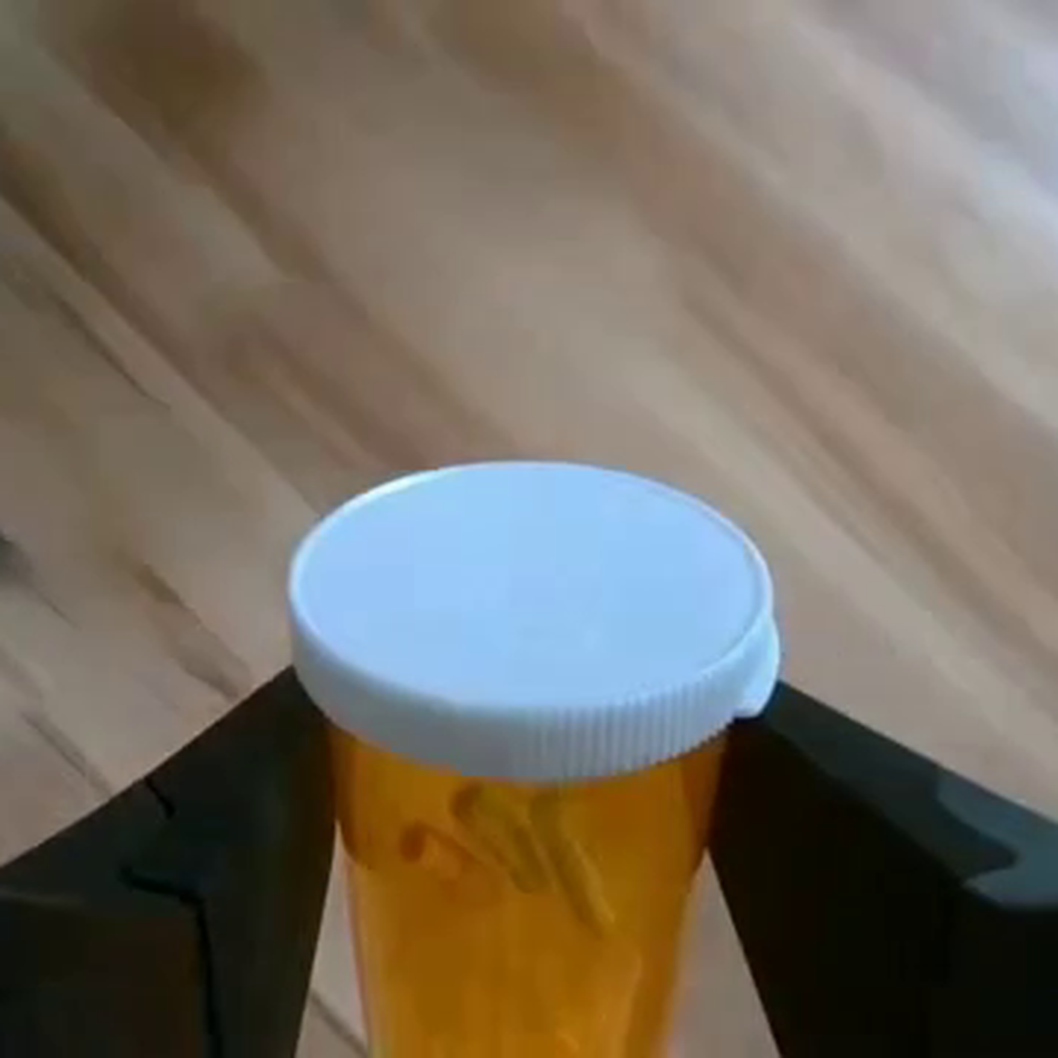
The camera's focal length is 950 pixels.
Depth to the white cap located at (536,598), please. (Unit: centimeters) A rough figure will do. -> About 8 cm from the camera.
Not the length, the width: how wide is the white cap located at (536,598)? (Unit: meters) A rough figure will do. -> The white cap located at (536,598): about 0.04 m.
